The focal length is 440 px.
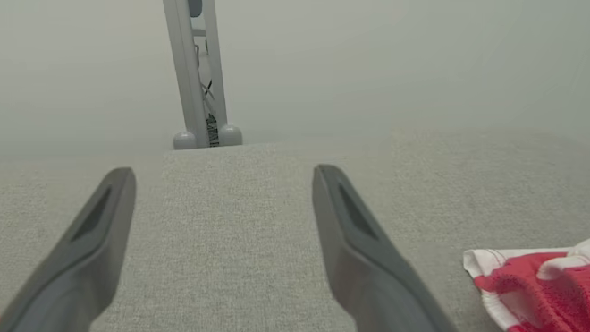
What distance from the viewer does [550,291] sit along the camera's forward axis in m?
0.247

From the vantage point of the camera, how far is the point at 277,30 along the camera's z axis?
0.658 metres

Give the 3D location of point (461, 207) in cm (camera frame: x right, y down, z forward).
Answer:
(11.7, 2.9, 34.3)

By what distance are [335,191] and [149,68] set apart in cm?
62.2

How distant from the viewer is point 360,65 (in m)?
0.702

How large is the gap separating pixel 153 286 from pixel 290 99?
1.631ft

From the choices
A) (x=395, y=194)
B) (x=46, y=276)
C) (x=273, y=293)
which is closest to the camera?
(x=46, y=276)

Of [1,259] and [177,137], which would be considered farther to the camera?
[177,137]

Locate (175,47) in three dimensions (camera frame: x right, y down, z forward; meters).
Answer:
(-0.181, -0.180, 0.646)

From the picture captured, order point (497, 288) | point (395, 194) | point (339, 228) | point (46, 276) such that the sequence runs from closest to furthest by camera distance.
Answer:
1. point (46, 276)
2. point (339, 228)
3. point (497, 288)
4. point (395, 194)

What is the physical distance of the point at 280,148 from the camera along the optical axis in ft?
1.404

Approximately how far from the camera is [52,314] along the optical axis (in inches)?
2.48

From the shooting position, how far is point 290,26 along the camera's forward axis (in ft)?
2.149

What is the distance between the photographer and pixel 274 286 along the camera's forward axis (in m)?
0.270

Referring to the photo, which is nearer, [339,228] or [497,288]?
[339,228]

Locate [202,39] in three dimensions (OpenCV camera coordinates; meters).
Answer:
(-0.141, -0.193, 0.653)

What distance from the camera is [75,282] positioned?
0.230ft

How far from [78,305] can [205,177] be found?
31.3 cm

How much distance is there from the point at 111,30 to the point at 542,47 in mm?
647

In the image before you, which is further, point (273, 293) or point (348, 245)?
point (273, 293)

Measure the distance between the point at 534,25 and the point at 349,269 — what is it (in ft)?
2.410

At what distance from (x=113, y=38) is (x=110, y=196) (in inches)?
24.08

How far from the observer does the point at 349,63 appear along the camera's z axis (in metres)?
0.698
